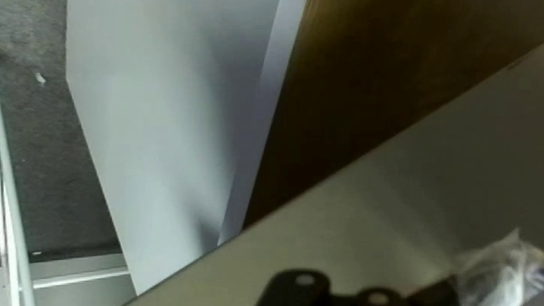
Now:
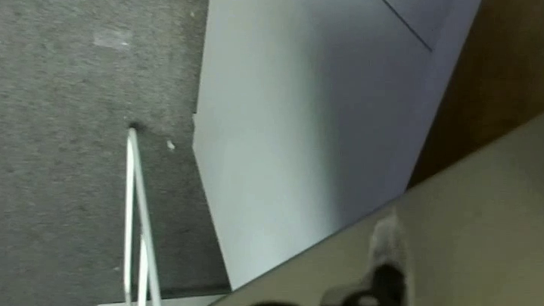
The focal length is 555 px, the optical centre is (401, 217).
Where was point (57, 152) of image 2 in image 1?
out of view
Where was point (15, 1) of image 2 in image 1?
out of view
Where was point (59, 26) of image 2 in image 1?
out of view
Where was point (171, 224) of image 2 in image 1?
[50, 174]
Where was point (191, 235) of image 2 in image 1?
[77, 187]
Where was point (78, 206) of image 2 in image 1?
out of view
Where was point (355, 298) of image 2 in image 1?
on the gripper
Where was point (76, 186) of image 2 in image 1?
out of view
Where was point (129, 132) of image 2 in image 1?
out of view
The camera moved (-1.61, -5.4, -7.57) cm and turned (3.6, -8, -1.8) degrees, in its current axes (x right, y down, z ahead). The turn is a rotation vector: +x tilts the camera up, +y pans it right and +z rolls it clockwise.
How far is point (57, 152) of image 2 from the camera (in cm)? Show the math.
Match in image 1: out of view, so can't triangulate
Depth ~ 119.6 cm
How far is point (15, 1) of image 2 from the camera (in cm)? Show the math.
Match in image 1: out of view, so can't triangulate
Depth ~ 96.8 cm
